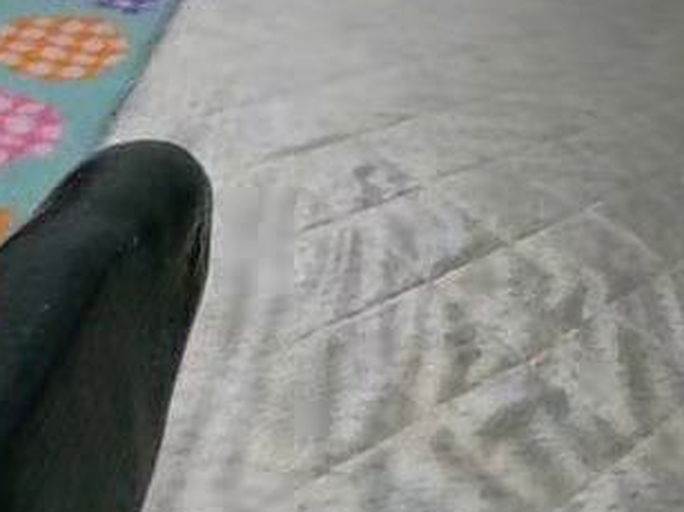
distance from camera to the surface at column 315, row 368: 58.5 cm
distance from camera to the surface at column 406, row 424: 55.9 cm
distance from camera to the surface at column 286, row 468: 52.3 cm
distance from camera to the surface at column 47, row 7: 90.1 cm
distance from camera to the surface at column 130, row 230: 8.1 cm
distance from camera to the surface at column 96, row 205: 8.4 cm
